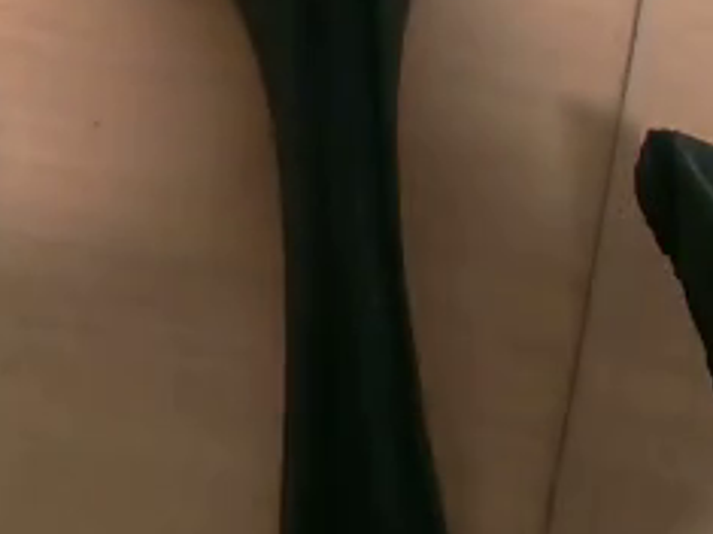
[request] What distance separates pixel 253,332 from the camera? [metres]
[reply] 0.151 metres
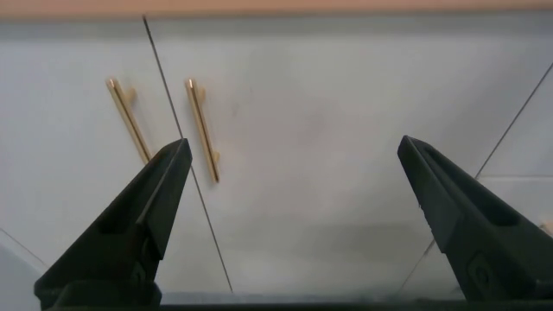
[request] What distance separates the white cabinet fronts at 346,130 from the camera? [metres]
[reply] 0.305 metres
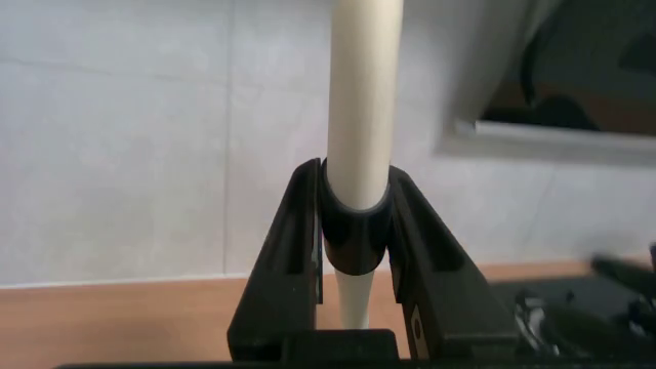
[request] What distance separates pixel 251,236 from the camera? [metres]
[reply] 0.541 metres
